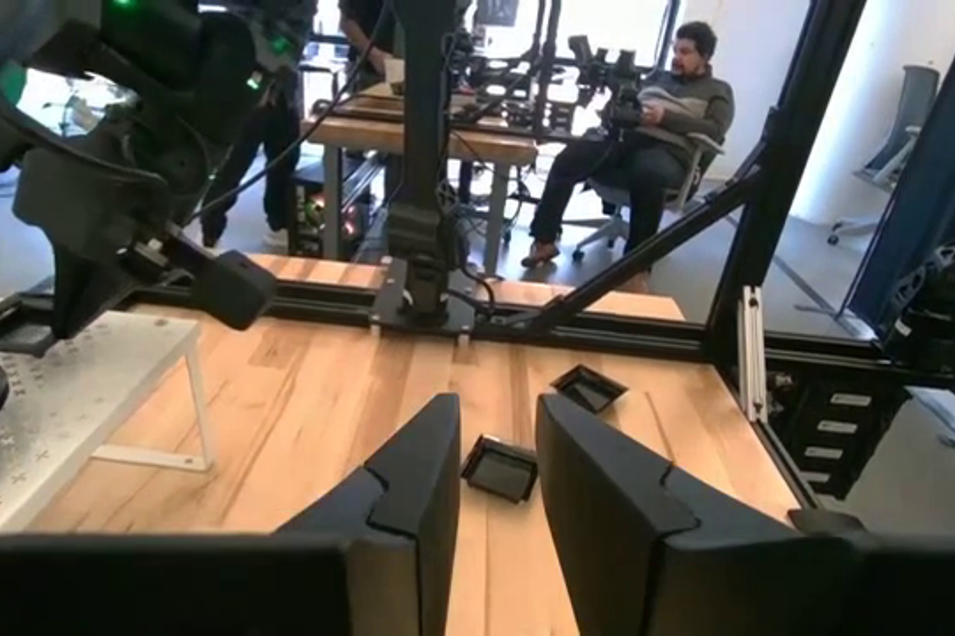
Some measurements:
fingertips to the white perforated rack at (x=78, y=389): 32.6 cm
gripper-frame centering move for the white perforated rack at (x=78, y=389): left: 23.2 cm and down: 9.7 cm
